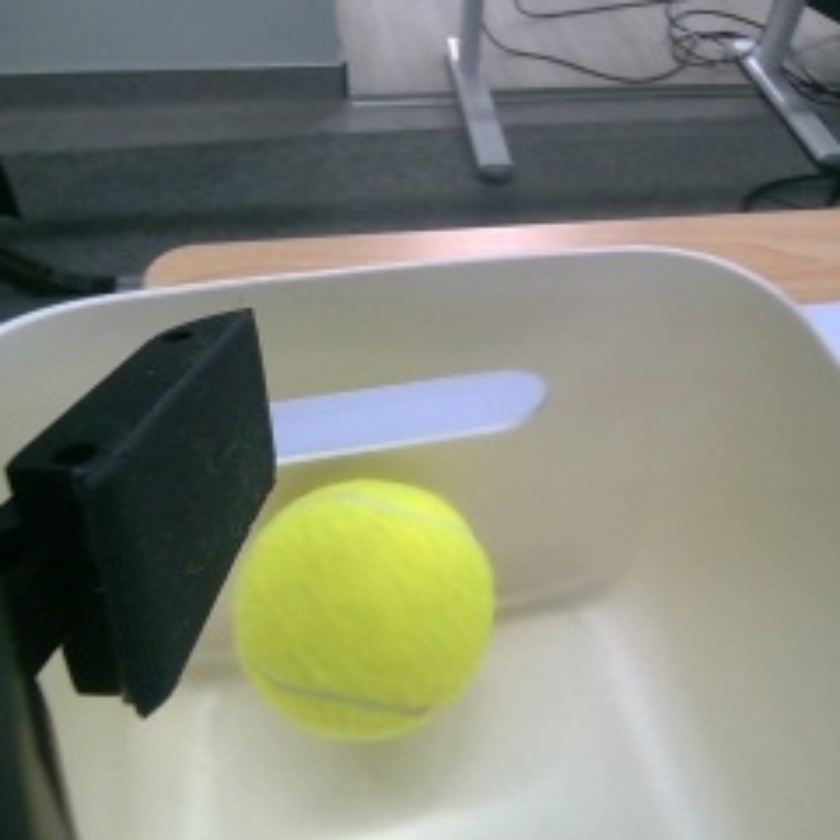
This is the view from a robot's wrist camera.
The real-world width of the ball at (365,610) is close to 6.9 centimetres.
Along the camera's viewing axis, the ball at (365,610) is 19.0 centimetres out.
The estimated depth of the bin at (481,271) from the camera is 17.0 centimetres.
